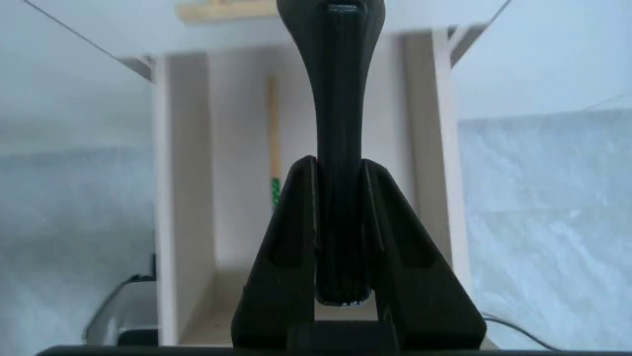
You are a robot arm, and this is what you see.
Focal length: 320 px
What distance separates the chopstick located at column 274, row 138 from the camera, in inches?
approx. 21.4 inches
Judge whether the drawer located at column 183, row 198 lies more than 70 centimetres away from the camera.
no
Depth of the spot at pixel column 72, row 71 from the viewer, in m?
approx. 0.359 metres
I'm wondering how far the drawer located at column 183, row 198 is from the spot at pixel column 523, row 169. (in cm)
approx. 81.8 centimetres
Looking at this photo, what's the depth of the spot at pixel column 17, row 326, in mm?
approx. 923 millimetres
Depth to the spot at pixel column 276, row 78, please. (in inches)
approx. 21.5 inches
